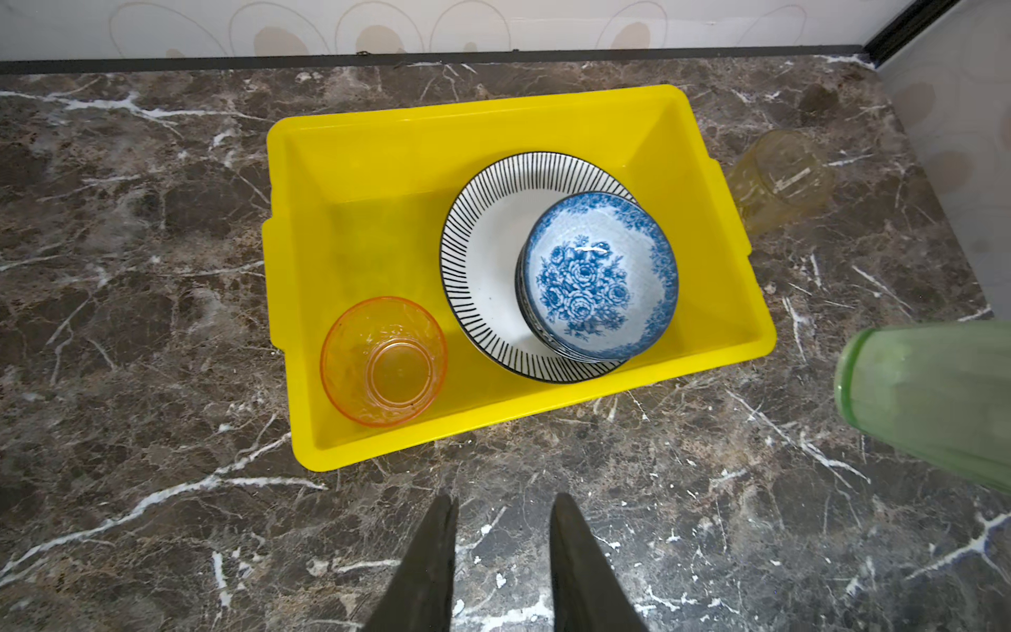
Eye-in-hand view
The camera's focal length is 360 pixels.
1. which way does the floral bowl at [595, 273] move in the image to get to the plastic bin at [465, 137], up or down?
up
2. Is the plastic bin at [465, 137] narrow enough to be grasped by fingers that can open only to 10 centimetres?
no
